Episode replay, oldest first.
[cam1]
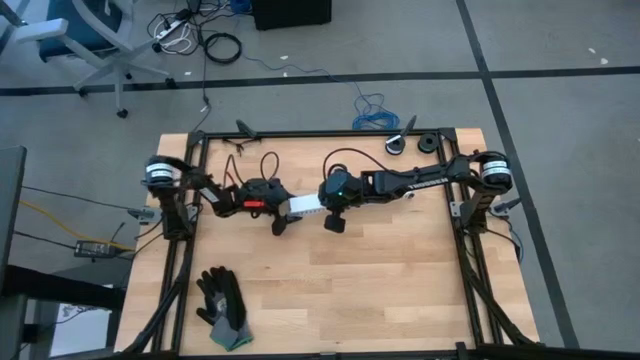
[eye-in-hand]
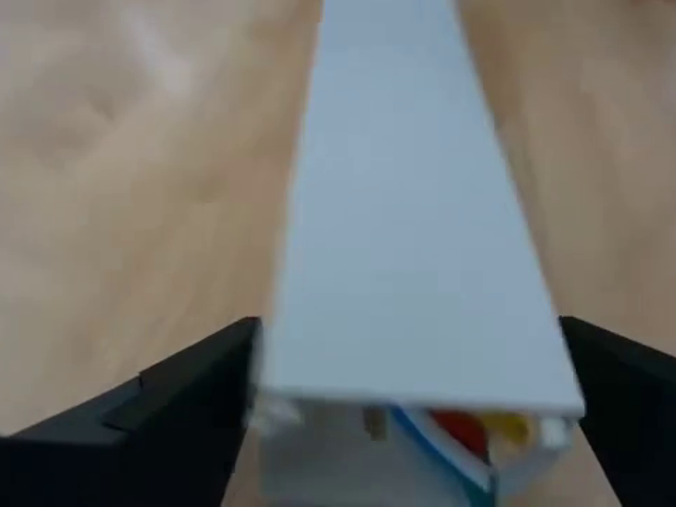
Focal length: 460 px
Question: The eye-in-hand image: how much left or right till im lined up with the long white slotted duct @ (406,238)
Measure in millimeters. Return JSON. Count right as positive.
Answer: {"right_mm": -3}

